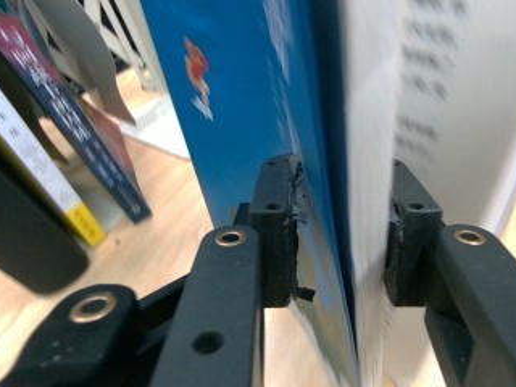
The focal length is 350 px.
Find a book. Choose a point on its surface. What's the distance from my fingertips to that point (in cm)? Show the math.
Where the fingertips would meet: pixel (339, 199), depth ≈ 11.2 cm
Book: pixel (0, 124), depth ≈ 19.3 cm
Ahead = object depth - fingertip depth = 19.3 - 11.2 = 8.1 cm
Right of the fingertips ≈ -18.0 cm
Down from the fingertips ≈ -4.0 cm
Straight-line distance = √(ahead² + right² + down²) = √(8.1² + (-18.0)² + (-4.0)²) = 20.1 cm
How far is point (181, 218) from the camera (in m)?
0.278
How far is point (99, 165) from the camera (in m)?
0.237
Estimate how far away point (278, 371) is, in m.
0.188
